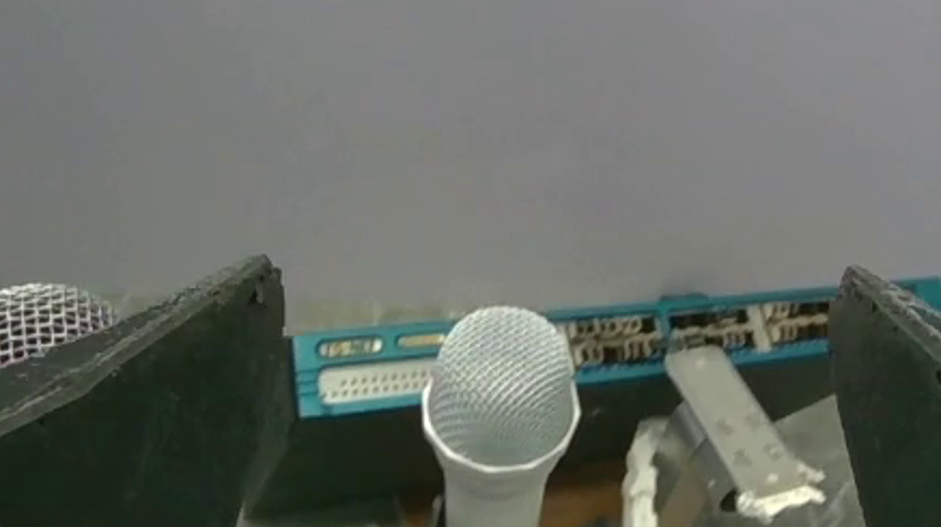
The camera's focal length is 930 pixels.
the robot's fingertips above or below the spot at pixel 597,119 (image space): Below.
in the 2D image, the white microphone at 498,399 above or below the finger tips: Below.
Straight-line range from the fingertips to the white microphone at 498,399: 13.9 cm.
